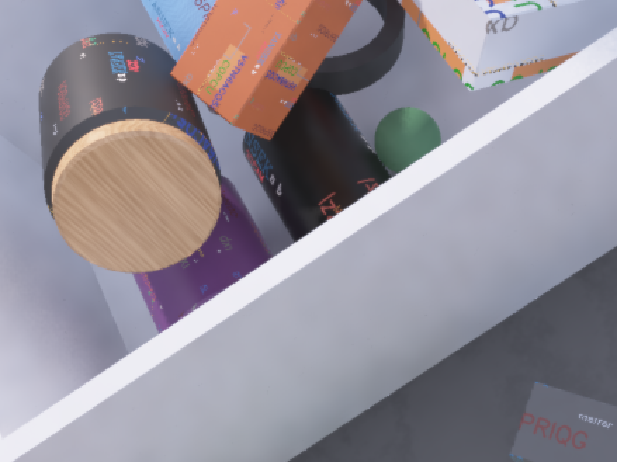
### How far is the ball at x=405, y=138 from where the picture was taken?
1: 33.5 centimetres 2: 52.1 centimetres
2

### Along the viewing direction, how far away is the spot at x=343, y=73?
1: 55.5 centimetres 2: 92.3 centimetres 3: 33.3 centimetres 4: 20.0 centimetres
1

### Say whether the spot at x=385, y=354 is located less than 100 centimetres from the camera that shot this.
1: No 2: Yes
2

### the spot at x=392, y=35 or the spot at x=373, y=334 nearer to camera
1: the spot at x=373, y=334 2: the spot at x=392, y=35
1

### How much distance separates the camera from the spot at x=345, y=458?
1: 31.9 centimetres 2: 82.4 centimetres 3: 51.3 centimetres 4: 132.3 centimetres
3

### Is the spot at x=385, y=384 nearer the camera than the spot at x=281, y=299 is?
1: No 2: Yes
1

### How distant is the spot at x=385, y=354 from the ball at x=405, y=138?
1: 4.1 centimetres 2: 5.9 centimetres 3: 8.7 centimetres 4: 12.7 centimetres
4

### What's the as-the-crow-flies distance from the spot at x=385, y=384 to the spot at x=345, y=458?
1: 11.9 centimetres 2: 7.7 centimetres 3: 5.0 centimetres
3

